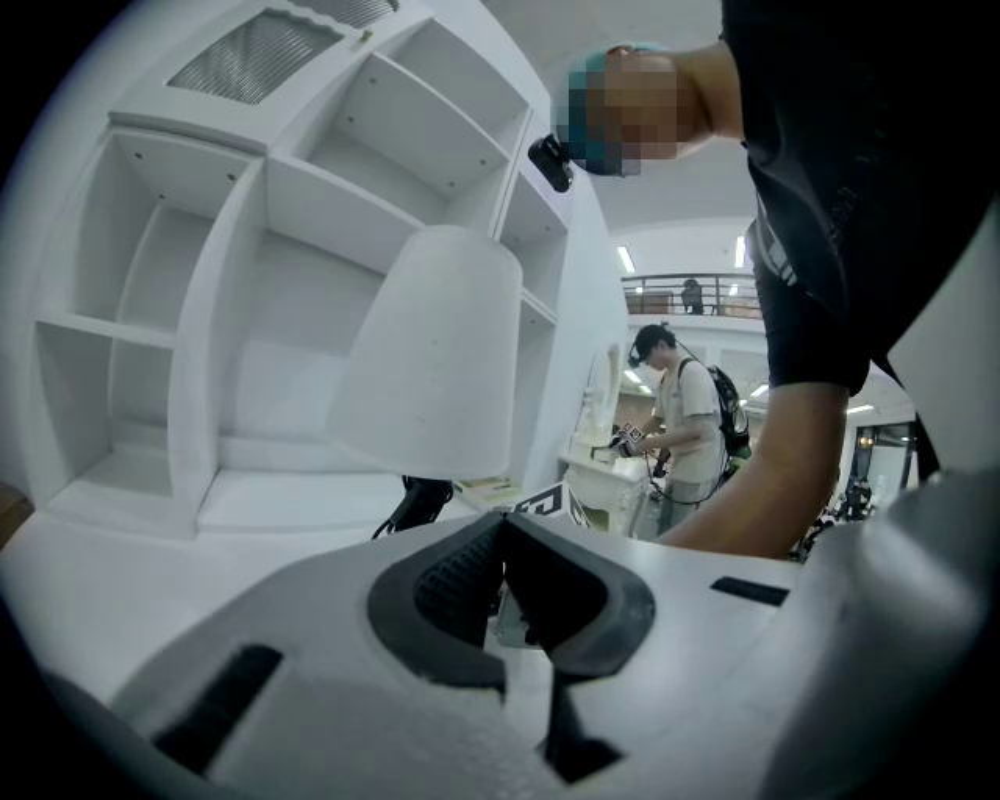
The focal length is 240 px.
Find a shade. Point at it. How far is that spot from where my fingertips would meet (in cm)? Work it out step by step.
Where the fingertips would meet: pixel (517, 505), depth ~ 11.0 cm
Shade: pixel (425, 392), depth ~ 13.5 cm
Forward = object depth - fingertip depth = 13.5 - 11.0 = 2.5 cm
Right of the fingertips ~ -5.2 cm
Down from the fingertips ~ -5.6 cm
Distance = sqrt(forward**2 + right**2 + down**2) = sqrt(2.5**2 + (-5.2)**2 + (-5.6)**2) = 8.0 cm
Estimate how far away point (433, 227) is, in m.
0.148
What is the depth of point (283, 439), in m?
0.391
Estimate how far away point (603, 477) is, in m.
1.199
